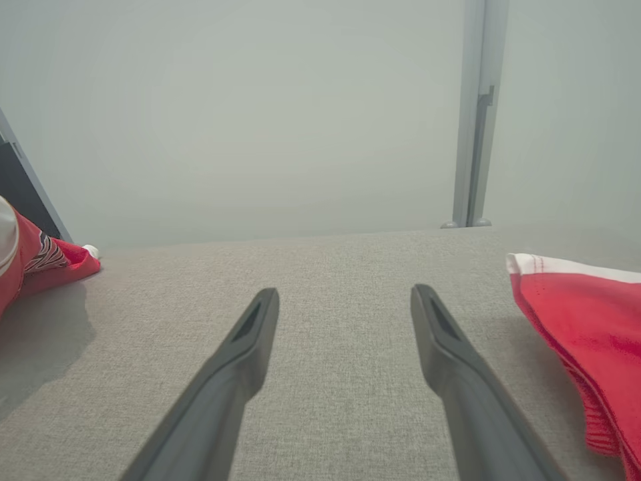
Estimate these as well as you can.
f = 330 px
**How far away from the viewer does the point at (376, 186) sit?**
71 cm from the camera.

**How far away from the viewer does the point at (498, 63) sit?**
Roughly 58 cm from the viewpoint.

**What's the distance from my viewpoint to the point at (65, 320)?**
Somewhere near 33 cm.

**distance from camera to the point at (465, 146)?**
About 65 cm.

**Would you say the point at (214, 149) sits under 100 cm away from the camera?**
Yep

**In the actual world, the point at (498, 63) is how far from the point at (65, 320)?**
Looks like 73 cm.

